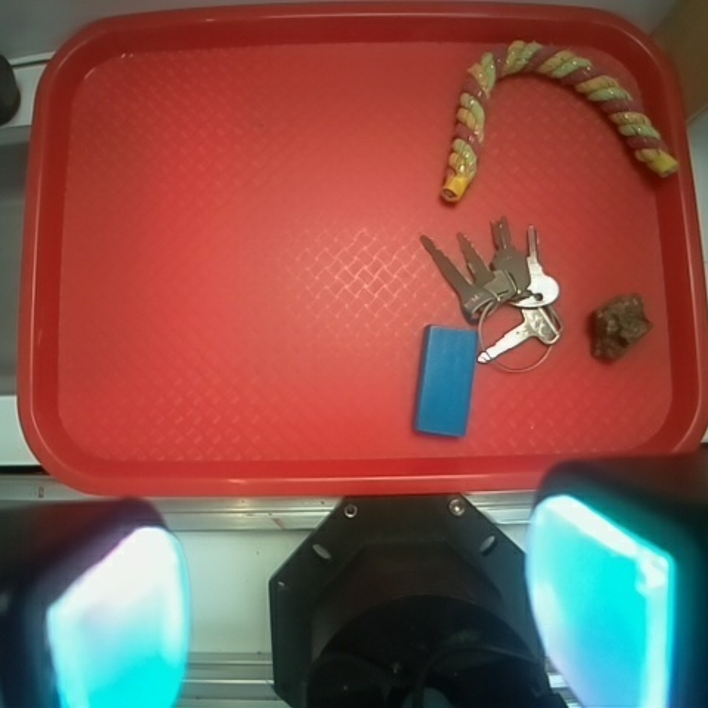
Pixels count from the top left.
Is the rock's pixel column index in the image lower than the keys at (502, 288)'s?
no
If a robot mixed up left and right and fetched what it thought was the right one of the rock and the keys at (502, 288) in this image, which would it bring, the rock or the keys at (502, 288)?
the keys
